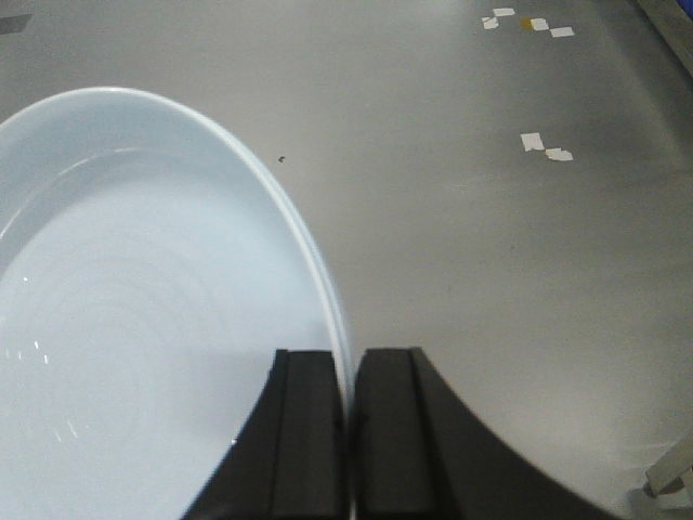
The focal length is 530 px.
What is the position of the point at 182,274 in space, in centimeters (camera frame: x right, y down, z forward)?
(-4.7, 0.9, 15.3)

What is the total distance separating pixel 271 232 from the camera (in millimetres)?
140

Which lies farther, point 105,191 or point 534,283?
point 534,283

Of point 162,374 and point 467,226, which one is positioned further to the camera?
point 467,226

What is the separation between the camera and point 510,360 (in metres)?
1.149

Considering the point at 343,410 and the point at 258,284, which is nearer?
the point at 343,410

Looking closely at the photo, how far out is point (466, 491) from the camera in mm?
69

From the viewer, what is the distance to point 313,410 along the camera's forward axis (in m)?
0.092

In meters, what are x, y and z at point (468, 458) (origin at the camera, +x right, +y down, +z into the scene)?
(0.017, 0.031, 0.077)

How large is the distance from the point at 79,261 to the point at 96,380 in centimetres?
3.6

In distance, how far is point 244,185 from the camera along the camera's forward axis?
139 millimetres

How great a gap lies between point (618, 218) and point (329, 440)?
4.795 ft

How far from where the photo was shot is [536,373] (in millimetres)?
1122

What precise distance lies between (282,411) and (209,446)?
2.56 inches

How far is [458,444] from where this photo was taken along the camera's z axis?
80 mm

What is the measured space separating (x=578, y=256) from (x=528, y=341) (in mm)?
279

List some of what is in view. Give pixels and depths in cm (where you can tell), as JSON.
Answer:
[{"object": "floor", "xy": [498, 272]}, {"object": "plate", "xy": [131, 326], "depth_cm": 15.8}]

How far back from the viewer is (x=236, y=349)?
0.471ft
